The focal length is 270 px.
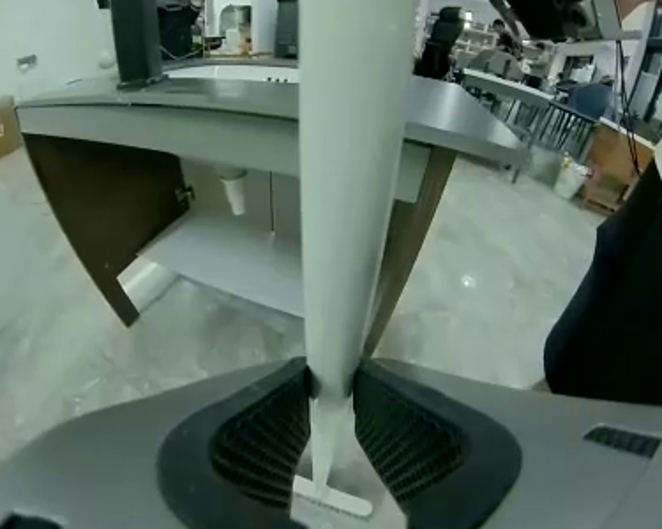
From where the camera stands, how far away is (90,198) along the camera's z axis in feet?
1.74

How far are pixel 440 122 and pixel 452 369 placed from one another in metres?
0.85

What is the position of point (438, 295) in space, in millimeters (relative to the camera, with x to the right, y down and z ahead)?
(433, 130, 1041)

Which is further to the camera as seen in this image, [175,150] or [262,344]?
[262,344]

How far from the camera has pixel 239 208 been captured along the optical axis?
528 millimetres

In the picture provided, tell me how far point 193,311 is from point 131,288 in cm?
30.1

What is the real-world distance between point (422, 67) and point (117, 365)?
132.65 inches

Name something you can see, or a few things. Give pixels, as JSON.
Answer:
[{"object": "white broom", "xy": [357, 99]}]

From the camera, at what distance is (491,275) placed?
44.91 inches

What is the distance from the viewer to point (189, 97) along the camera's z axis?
18.6cm

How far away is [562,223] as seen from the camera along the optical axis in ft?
5.11

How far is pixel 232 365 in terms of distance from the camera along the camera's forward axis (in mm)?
769

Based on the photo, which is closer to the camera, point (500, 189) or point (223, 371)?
point (223, 371)

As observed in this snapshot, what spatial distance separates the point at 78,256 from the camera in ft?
1.80

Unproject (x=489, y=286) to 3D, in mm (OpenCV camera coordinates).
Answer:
(701, 110, 1090)

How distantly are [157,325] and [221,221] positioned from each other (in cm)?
43.0

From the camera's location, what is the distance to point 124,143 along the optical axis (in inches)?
10.05

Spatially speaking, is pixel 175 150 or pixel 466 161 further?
pixel 466 161
